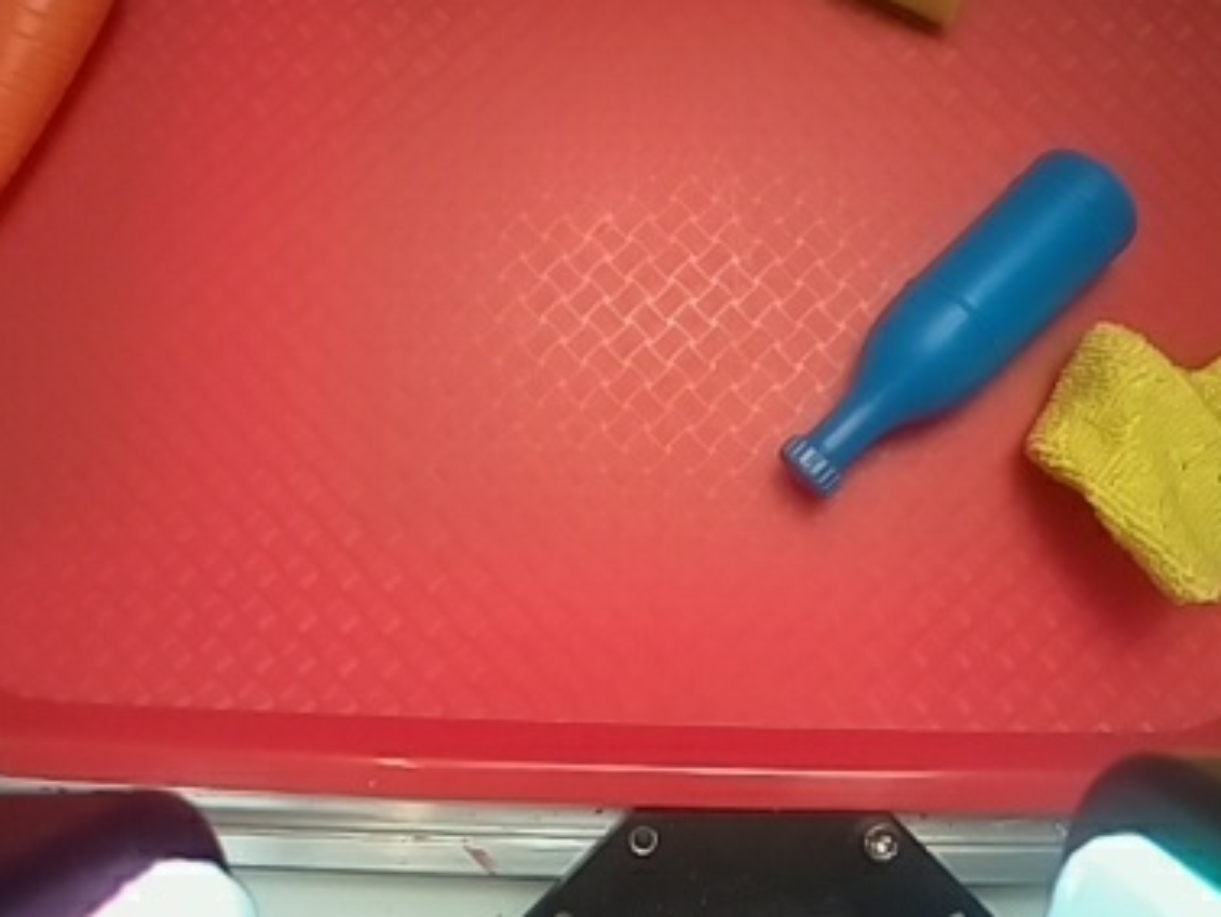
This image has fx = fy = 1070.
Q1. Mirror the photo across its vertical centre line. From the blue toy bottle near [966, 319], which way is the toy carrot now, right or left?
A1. right

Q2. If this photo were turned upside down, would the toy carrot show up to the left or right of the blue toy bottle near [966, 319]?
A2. right

